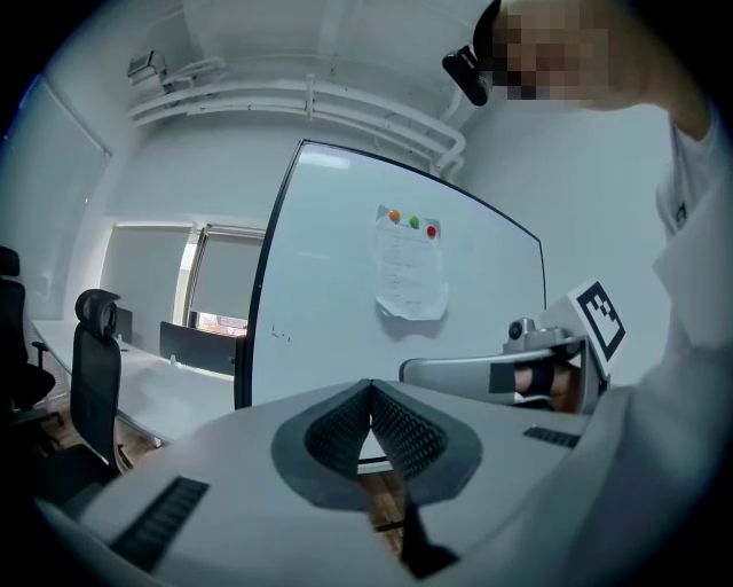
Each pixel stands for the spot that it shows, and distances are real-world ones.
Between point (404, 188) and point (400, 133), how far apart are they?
50.07 inches

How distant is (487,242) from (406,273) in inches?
15.10

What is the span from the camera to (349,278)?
399 millimetres

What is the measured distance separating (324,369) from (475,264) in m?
0.548

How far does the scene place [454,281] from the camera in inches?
18.90

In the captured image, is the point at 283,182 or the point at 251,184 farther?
the point at 251,184

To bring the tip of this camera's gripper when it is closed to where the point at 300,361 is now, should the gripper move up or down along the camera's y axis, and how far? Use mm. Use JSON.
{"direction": "down", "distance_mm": 96}

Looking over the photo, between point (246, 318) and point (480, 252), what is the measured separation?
1410 mm

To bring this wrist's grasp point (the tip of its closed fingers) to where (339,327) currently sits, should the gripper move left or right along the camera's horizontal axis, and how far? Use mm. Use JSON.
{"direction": "left", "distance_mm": 72}

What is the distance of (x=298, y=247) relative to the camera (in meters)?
0.373

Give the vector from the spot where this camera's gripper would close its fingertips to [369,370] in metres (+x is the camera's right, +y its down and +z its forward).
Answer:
(-0.005, 0.131, 0.281)

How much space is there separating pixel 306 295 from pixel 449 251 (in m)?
0.420

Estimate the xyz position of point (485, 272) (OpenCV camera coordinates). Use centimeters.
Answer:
(40.0, -7.3, 52.4)

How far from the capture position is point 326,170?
1.346ft

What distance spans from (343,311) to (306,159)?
0.429 m

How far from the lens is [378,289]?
40.0 cm

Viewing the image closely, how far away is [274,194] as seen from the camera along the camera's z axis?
1.091 meters

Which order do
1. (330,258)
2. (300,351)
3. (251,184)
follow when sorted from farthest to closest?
1. (251,184)
2. (330,258)
3. (300,351)

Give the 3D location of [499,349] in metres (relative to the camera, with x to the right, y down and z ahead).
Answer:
(0.474, 0.200, 0.519)

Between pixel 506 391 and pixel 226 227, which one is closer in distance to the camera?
pixel 506 391

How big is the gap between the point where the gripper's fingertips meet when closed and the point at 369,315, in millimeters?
293

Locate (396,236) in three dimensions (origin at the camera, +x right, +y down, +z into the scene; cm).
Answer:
(7.6, -15.1, 44.1)

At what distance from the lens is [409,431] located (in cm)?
7.0

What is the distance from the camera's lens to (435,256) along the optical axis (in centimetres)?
46.6

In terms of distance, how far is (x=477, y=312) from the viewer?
0.497m

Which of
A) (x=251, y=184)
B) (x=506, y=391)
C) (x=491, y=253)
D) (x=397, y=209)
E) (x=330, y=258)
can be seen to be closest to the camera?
(x=506, y=391)

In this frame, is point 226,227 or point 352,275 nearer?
point 352,275
